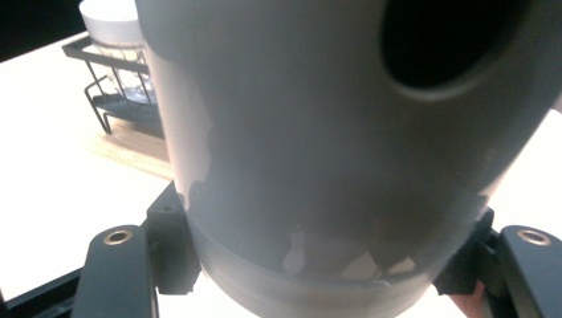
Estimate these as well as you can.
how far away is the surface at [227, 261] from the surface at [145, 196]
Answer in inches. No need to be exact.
Approximately 9in.
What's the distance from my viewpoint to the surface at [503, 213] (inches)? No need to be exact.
Approximately 10in.
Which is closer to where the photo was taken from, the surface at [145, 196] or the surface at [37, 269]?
The surface at [37, 269].
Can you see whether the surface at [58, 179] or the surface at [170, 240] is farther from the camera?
The surface at [58, 179].
